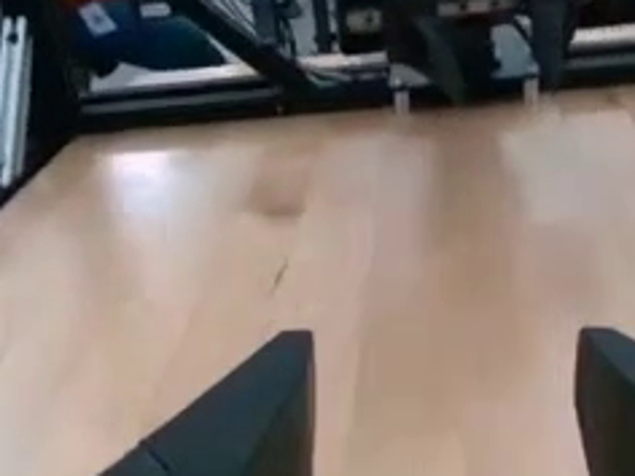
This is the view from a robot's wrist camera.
Operator: What's the camera depth reading for pixel (x=561, y=221)?
Robot: That's 0.528m.
Operator: Checking: how far is pixel (x=402, y=28) from my camera right now?
Robot: About 0.549m from the camera.
Operator: Depth of pixel (x=359, y=469) from the viewer?
Robot: It's roughly 0.346m from the lens.
Operator: Which is more close to camera, pixel (x=520, y=380) or pixel (x=87, y=57)?
Robot: Pixel (x=520, y=380) is closer.
Operator: What distance separates pixel (x=39, y=439) from the camera?
Robot: Its depth is about 0.393m.
Operator: how far is it pixel (x=561, y=221) to pixel (x=39, y=439)
Robot: That's roughly 0.320m.
